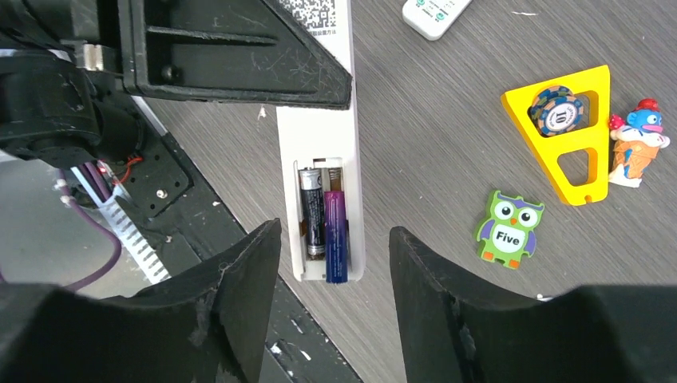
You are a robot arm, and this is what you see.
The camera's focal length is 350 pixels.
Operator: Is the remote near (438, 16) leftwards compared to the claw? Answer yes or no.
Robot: no
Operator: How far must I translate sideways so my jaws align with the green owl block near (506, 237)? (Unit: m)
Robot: Estimate: 0.163 m right.
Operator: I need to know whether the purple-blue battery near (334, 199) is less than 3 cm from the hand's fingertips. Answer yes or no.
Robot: yes
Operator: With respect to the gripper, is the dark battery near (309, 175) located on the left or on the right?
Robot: That's left.
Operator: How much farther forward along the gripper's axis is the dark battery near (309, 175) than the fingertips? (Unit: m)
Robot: 0.026 m in the pointing direction.
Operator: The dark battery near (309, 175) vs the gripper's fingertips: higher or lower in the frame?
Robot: The dark battery near (309, 175) is higher in the frame.
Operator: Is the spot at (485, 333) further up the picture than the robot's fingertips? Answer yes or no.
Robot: No.
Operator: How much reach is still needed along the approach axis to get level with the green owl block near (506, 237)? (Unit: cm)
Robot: Approx. 9.6 cm.
